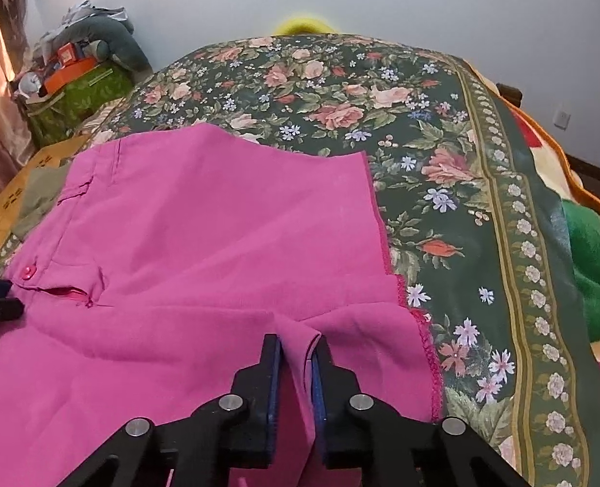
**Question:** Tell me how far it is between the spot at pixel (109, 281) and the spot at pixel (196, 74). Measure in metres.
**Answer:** About 0.516 m

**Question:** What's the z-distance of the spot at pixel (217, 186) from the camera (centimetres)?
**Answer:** About 22.2 cm

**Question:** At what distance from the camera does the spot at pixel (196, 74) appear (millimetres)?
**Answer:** About 516 mm

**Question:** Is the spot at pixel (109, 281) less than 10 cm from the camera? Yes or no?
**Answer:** No

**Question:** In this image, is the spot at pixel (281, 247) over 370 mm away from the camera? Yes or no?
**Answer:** No

